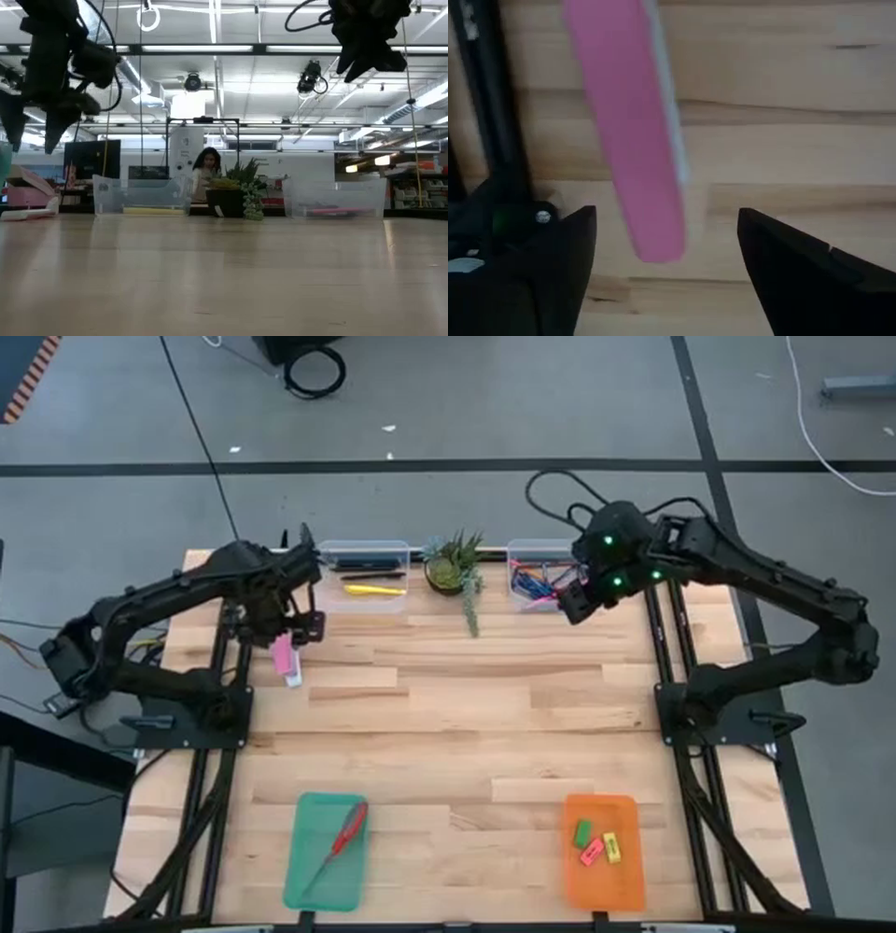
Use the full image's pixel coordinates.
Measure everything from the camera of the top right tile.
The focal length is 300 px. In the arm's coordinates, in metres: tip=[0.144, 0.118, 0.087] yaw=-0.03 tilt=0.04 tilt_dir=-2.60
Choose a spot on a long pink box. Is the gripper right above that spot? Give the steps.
Long pink box: at (635, 121)
Spot straight below the gripper: (668, 186)
Error right in the image: about -0.015 m
Error up in the image: about 0.031 m
Image right, in the arm's axes = (cos(yaw), sin(yaw)) = (cos(-0.03), sin(-0.03)) = (1.000, -0.030)
Image up, in the arm's axes = (-sin(yaw), cos(yaw)) = (0.030, 1.000)
Move = error right * image right + error up * image up = -0.015 * (1.000, -0.030) + 0.031 * (0.030, 1.000) = (-0.014, 0.031) m
New position = tip + move = (0.144, 0.118) + (-0.014, 0.031) = (0.130, 0.149) m
Length of the move = sqrt((-0.014)^2 + 0.031^2) = 0.034 m
Lined up (within 0.02 m)? 0.034 >= 0.02, so no
